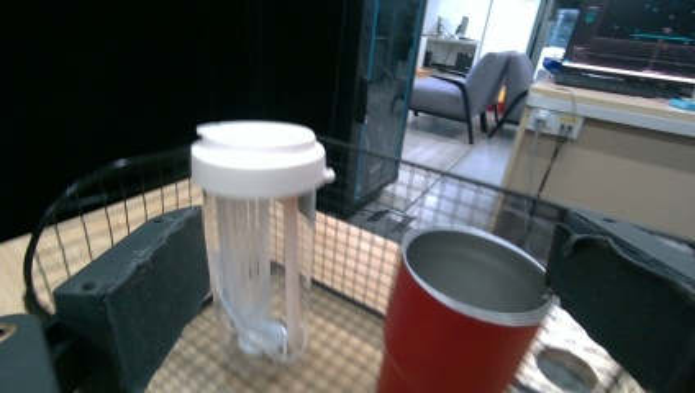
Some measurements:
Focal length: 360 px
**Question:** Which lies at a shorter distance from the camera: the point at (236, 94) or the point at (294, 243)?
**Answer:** the point at (294, 243)

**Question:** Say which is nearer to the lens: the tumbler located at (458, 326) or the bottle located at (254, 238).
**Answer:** the tumbler

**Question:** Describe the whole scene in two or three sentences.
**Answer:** A red cup with a silver rim and a clear container with a white lid stand in a black wire basket, between two dark gripper jaws. Behind them is an office-like room with a grey armchair, a tiled floor and a desk holding a screen. The upper left of the view is mostly black.

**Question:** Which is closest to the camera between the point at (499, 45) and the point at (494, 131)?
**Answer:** the point at (494, 131)

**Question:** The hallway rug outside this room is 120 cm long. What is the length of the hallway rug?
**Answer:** The hallway rug is 120 cm long.

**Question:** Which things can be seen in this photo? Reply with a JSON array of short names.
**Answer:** ["red cup", "clear container with white lid", "wire basket", "dark gripper jaws", "grey armchair", "desk", "monitor", "power outlet"]

